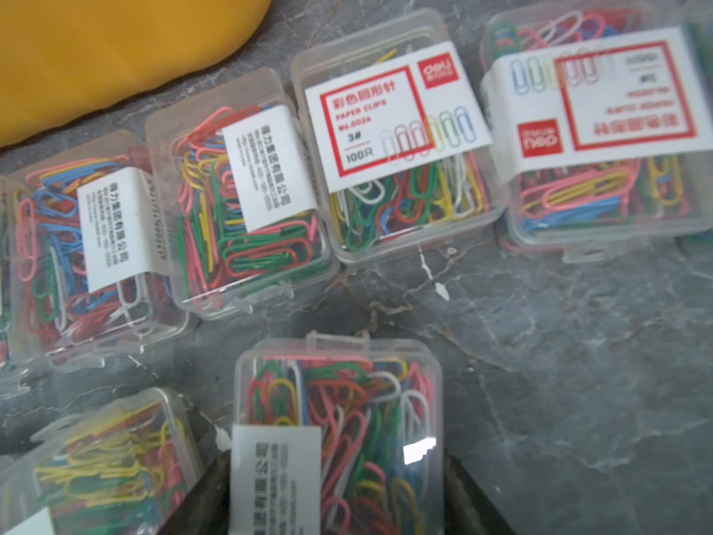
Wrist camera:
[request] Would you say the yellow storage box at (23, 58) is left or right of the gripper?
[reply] left
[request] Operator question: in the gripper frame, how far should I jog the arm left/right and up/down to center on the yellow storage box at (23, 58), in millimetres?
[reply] 104 millimetres left and 99 millimetres up
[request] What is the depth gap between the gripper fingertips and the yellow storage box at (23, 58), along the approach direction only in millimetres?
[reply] approximately 65 millimetres
